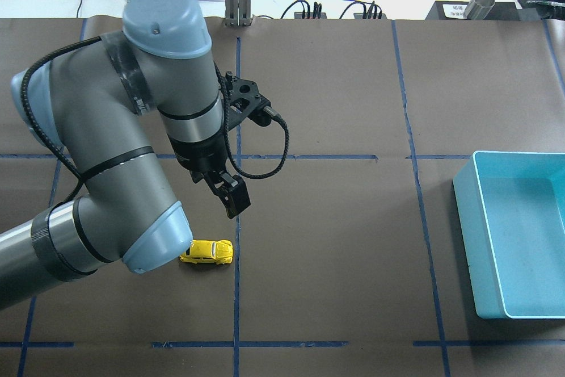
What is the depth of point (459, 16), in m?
1.08
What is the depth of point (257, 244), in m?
0.83
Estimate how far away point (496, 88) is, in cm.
97.4
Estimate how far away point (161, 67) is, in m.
0.37
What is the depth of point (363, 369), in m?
0.74
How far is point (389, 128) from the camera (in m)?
0.93
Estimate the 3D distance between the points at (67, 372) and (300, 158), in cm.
63.4
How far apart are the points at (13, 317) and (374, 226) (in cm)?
74.6
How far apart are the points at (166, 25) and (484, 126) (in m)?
0.86
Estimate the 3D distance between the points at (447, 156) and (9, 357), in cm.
99.2
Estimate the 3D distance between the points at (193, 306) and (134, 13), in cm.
56.4
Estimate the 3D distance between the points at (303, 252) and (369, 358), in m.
0.23
